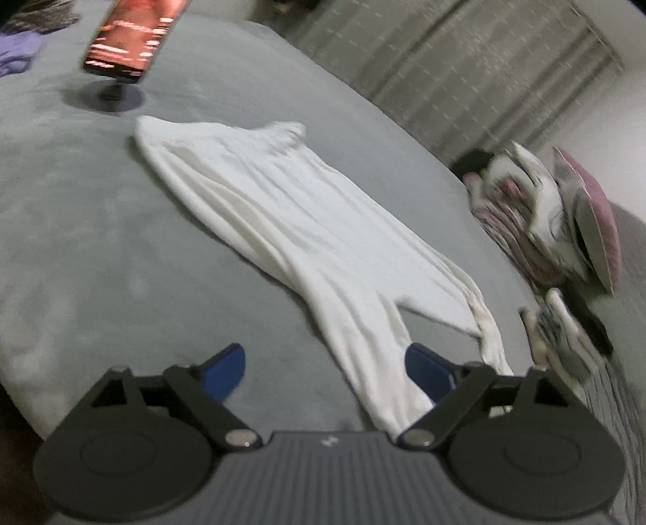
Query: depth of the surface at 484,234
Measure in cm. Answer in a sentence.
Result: The distance between the lens and the surface at 484,234 is 93.2 centimetres.
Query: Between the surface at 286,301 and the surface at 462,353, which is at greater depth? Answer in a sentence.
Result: Between the surface at 286,301 and the surface at 462,353, the object deeper in the scene is the surface at 462,353.
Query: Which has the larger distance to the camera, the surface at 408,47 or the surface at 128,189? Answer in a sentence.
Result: Given the surface at 408,47 and the surface at 128,189, the farther one from the lens is the surface at 408,47.
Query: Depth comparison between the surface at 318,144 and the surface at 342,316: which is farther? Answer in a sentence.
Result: Measured from the camera, the farther of the surface at 318,144 and the surface at 342,316 is the surface at 318,144.
